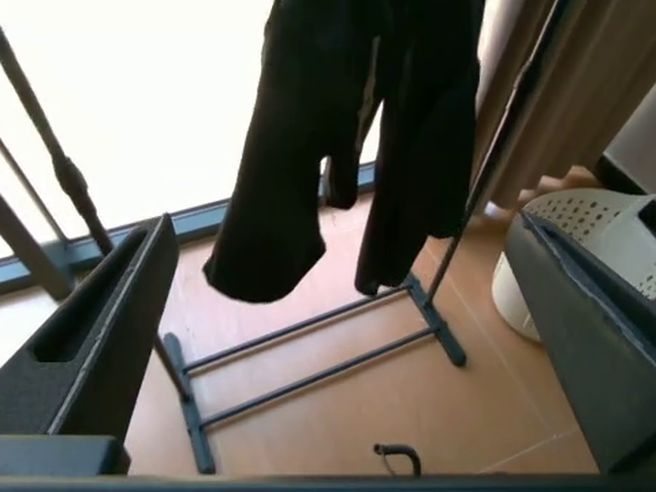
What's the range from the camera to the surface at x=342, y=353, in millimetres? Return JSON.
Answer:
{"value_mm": 1304}
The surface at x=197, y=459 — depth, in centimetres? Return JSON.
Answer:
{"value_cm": 110.6}
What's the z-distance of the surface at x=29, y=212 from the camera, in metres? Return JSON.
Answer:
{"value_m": 1.277}
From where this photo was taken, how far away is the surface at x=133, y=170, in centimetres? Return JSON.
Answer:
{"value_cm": 131.2}
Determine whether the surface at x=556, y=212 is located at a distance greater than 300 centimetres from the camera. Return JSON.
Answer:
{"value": false}
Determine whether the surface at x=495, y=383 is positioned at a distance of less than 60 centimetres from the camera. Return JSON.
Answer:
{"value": false}
